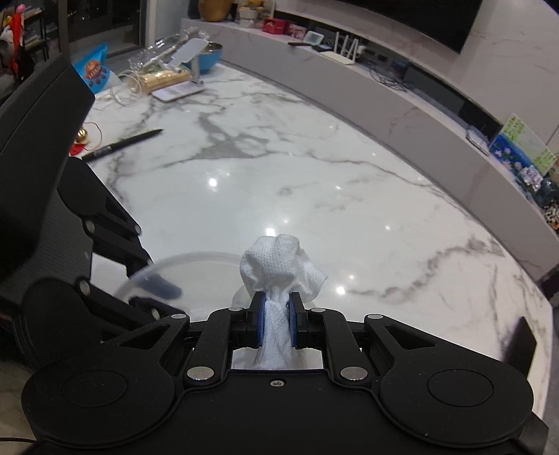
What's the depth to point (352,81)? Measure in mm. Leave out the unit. 1201
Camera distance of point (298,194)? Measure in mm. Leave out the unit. 345
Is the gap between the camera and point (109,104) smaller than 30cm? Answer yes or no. No
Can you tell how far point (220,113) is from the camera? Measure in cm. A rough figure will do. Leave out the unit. 43
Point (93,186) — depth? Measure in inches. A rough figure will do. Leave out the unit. 5
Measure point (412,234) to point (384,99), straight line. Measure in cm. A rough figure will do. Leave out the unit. 113
